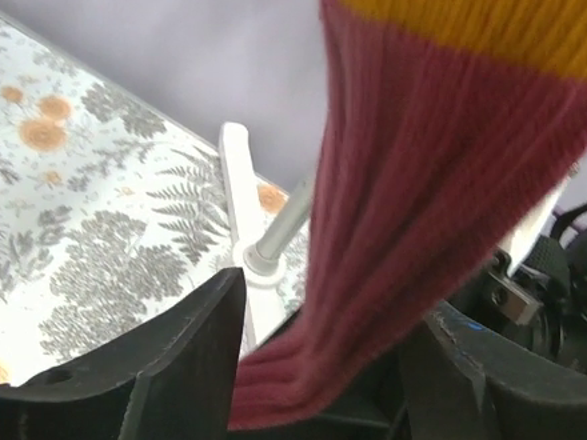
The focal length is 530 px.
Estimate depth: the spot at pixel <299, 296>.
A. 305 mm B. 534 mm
B

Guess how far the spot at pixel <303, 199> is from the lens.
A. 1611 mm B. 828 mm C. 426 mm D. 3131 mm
C

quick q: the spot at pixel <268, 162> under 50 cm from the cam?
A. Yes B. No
B

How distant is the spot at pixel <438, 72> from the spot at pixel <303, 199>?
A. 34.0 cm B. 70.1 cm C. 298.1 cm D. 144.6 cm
A

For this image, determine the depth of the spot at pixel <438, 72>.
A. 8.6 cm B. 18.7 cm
A

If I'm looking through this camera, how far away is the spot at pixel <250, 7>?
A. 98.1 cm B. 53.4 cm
B

